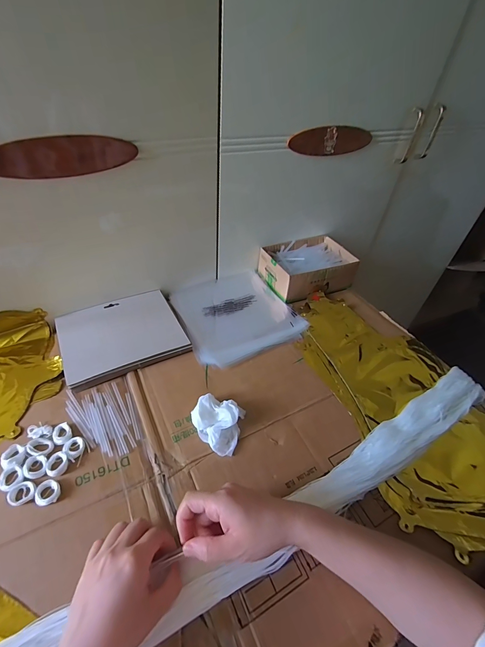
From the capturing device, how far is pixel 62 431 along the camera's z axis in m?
0.414

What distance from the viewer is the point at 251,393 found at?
0.482 m

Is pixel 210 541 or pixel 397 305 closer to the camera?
pixel 210 541

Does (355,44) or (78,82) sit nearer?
(355,44)

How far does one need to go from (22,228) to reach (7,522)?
50.9cm

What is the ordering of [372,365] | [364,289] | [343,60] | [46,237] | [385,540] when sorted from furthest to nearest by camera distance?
[364,289], [343,60], [46,237], [372,365], [385,540]

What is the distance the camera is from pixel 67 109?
2.976ft

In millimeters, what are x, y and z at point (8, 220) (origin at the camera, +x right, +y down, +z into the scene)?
(-442, -195, 577)

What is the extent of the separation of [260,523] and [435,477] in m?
0.283

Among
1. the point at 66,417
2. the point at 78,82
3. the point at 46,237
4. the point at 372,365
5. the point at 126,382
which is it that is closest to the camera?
the point at 66,417

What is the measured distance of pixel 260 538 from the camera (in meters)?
0.277

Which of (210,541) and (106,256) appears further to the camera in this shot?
(106,256)

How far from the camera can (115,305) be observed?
579mm

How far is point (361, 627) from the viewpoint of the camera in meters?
0.309

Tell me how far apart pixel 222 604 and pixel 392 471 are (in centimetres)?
25.0

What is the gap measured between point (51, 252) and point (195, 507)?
0.587 metres

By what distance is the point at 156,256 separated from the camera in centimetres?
71.6

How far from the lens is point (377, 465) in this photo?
0.396 m

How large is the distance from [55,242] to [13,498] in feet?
1.575

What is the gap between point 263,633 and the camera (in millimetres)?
298

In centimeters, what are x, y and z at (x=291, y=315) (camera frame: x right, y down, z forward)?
(9.9, -1.6, 61.7)

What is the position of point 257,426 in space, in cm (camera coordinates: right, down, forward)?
(2.2, 15.0, 44.2)

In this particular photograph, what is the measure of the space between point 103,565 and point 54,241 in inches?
23.22
